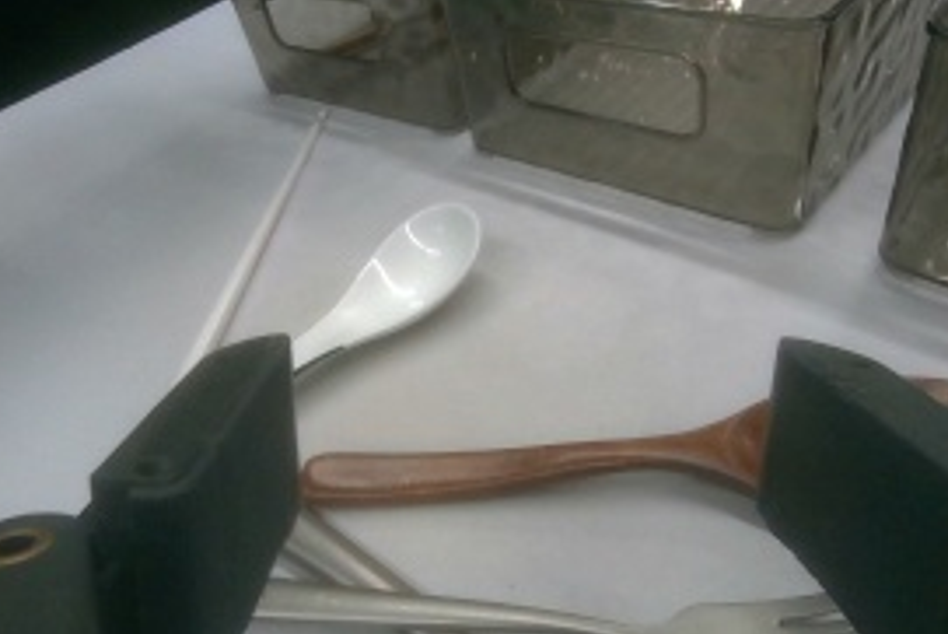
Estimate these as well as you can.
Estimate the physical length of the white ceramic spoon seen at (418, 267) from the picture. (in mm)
Maybe 71 mm.
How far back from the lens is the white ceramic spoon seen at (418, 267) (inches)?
11 in, roughly.
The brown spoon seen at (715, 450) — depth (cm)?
Estimated at 19 cm.
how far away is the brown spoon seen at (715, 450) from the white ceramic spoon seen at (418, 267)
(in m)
About 0.12 m apart.
